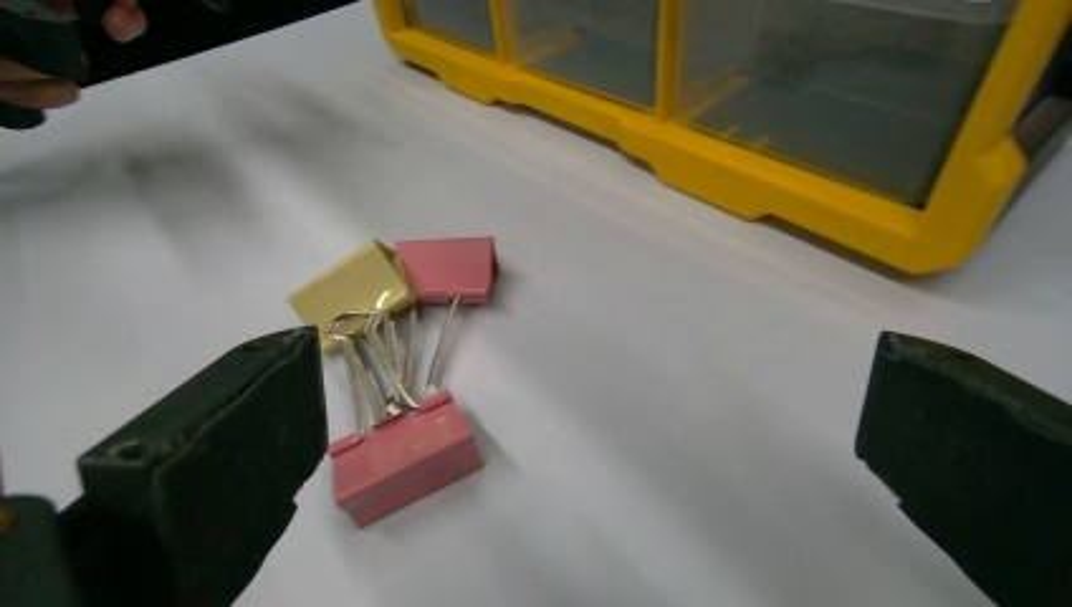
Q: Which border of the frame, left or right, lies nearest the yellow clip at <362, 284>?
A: left
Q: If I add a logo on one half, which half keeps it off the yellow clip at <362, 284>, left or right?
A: right
